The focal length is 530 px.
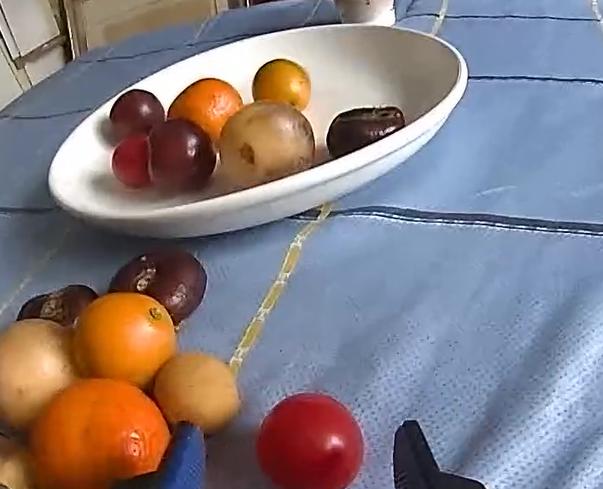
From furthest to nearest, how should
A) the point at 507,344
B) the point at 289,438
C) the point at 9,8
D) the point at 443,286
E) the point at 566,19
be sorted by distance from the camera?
the point at 9,8
the point at 566,19
the point at 443,286
the point at 507,344
the point at 289,438

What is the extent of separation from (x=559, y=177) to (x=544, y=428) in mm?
140

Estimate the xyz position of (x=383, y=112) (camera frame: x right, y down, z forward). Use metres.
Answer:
(0.040, -0.065, 0.251)

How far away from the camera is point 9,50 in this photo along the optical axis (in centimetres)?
138.0

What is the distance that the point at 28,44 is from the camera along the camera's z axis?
1.440m

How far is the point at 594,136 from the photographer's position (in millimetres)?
257

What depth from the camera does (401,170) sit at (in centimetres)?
26.3

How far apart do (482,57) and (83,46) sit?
1508 millimetres

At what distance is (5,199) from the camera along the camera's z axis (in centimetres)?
38.2

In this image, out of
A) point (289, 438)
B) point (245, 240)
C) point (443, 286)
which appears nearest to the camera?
point (289, 438)

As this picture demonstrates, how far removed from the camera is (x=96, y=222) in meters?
0.238

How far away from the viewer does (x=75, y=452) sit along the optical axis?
0.133 metres

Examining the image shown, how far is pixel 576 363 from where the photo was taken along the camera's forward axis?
0.155m

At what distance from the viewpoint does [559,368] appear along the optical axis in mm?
155

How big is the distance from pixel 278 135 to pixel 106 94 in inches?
14.60

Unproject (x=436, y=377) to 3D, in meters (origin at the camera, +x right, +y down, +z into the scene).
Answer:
(0.045, 0.043, 0.166)

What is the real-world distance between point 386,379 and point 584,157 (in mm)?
166

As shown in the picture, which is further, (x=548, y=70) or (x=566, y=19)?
(x=566, y=19)

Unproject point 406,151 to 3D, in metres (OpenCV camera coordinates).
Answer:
(0.047, -0.043, 0.233)

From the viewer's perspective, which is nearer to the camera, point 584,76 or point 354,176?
point 354,176

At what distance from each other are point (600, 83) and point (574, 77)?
19mm

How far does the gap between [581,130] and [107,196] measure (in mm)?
276

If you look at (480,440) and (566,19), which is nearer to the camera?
(480,440)
